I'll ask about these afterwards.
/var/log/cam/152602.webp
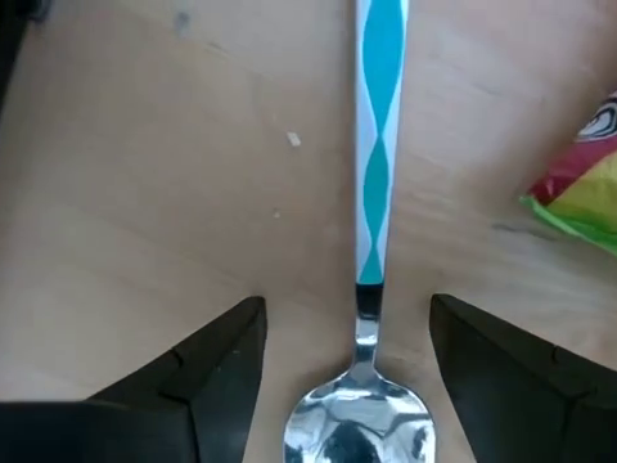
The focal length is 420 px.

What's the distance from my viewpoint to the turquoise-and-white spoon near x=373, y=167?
9.6 centimetres
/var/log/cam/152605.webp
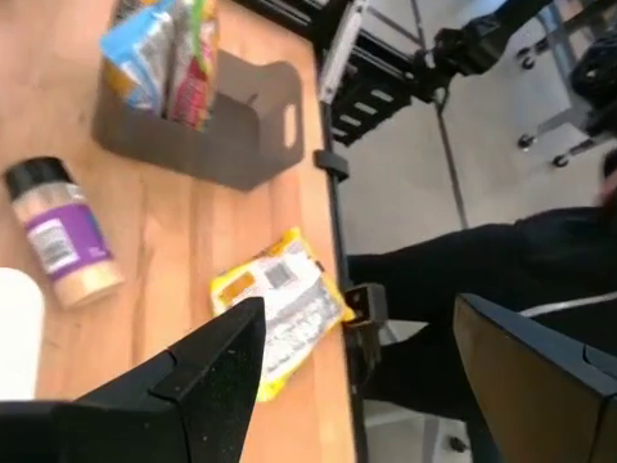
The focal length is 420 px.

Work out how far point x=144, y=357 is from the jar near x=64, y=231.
12.0 centimetres
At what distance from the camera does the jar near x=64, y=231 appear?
30.3 centimetres
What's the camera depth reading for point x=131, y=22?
30.0 centimetres
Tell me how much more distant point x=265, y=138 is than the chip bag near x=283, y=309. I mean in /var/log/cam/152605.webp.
9.7 centimetres
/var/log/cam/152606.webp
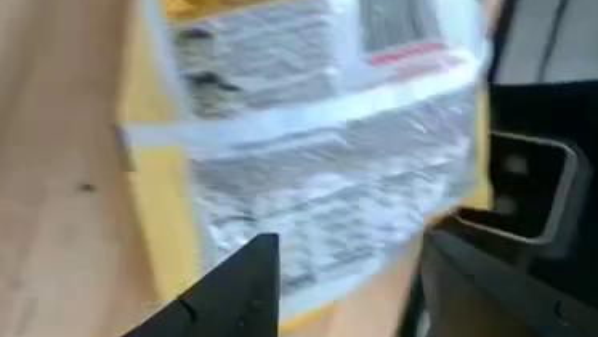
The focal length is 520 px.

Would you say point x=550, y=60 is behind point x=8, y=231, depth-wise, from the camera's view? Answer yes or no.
Yes
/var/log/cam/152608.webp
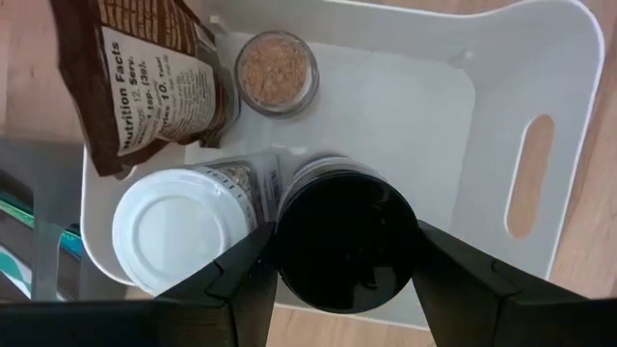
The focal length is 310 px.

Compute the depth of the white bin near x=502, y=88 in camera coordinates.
17.3 centimetres
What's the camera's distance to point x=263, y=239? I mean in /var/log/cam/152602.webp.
10.3 centimetres
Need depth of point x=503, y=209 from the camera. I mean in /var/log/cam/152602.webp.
10.4 centimetres
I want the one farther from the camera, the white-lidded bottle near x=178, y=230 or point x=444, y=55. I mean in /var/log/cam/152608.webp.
Point x=444, y=55
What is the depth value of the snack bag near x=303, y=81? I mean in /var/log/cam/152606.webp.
12.6 centimetres
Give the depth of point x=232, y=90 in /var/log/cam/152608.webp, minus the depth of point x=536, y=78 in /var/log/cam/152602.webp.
8.1 centimetres
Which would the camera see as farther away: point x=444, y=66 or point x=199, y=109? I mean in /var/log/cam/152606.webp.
Point x=444, y=66
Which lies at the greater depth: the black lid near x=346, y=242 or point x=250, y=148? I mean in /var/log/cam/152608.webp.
Point x=250, y=148
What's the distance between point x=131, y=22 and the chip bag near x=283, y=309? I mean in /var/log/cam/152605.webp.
26.6 centimetres
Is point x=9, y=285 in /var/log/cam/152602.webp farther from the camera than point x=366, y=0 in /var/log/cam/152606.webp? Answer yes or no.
No
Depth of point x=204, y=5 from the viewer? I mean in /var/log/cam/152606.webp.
11.4 centimetres
